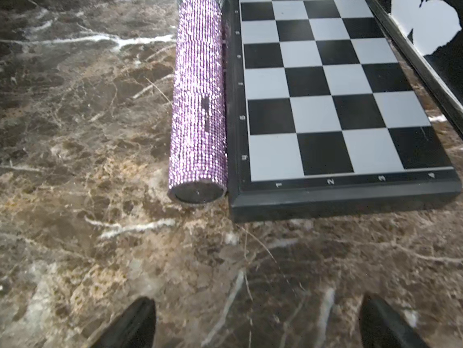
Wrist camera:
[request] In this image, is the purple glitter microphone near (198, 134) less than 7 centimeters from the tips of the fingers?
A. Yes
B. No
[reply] B
